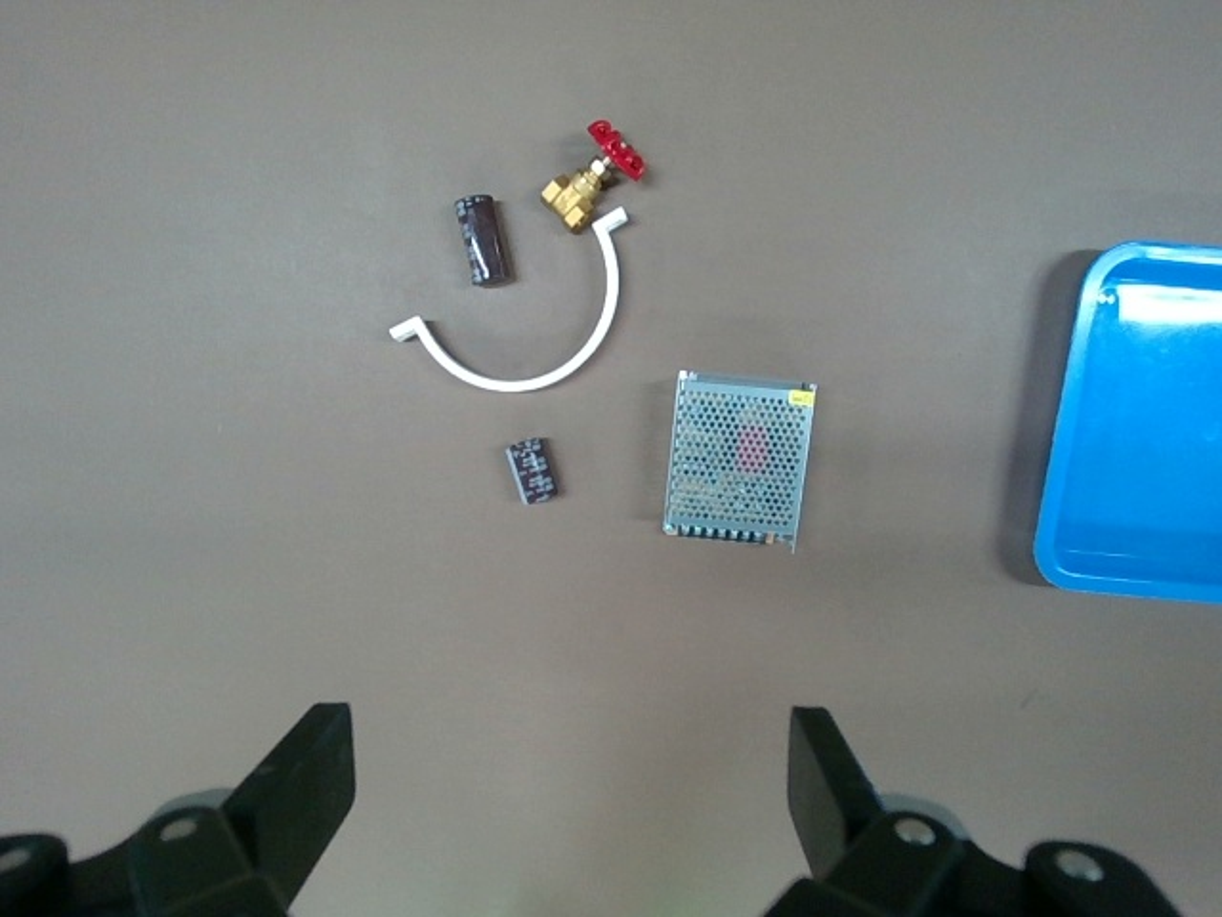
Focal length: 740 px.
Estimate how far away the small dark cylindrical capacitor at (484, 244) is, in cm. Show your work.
Actual span ≈ 6.5 cm
Endpoints: (472, 195), (494, 284)
Span in pixels = √((494 − 472)² + (284 − 195)²) = 92 px
Distance from the camera = focal length × actual span / span in pixels = 740 × 6.5 / 92 = 52.3 cm
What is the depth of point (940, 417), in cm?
58.2
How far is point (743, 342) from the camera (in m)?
0.58
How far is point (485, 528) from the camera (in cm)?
60.5
